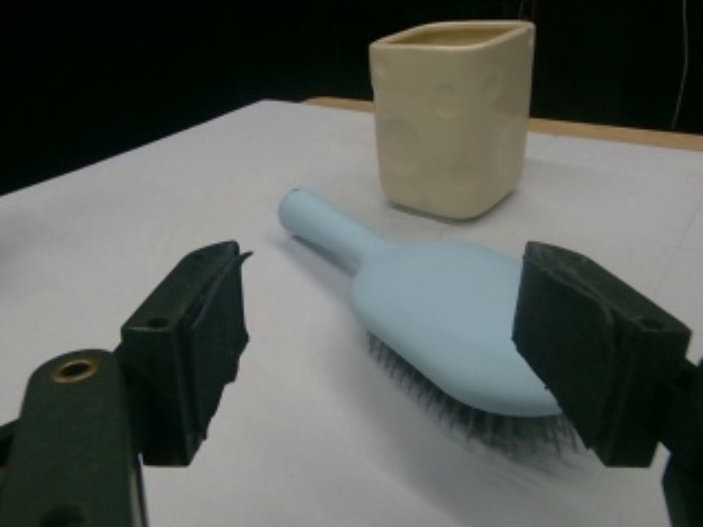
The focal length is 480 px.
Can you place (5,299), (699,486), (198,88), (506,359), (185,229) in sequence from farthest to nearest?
(198,88) → (185,229) → (5,299) → (506,359) → (699,486)

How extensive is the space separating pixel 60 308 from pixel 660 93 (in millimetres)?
1638

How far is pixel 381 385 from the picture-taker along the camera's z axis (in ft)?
0.66

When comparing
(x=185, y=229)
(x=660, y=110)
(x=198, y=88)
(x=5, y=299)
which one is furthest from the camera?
(x=660, y=110)

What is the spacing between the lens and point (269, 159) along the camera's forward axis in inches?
17.82

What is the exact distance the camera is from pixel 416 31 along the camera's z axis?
0.32 meters

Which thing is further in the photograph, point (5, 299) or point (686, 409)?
point (5, 299)

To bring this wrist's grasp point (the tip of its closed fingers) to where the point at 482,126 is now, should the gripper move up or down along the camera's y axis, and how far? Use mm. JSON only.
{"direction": "up", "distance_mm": 84}

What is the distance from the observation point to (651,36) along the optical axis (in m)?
1.34

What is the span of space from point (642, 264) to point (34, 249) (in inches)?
15.65

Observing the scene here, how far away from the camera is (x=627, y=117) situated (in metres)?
1.49

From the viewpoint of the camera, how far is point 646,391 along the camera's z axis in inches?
2.82

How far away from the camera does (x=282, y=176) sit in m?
0.41

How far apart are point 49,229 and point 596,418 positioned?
16.02 inches

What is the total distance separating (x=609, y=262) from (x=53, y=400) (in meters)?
0.27

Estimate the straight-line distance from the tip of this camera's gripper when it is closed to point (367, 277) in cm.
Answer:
9.6

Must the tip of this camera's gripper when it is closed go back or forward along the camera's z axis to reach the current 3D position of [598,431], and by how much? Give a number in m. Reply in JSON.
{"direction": "back", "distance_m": 0.035}

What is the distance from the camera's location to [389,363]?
214mm

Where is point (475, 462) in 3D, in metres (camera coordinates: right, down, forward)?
(0.044, 0.070, 0.169)

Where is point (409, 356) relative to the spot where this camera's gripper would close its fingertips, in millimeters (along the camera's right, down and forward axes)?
(15, 28, 65)

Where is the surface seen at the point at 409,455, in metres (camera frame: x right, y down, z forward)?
(0.021, 0.070, 0.173)

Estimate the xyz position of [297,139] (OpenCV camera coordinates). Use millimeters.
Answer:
(-56, -129, 494)

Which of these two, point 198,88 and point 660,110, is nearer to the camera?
point 198,88

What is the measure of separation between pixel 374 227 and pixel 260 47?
962mm

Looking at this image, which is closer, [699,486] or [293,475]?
[699,486]

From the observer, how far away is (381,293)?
0.20m

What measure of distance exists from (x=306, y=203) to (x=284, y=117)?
0.32m
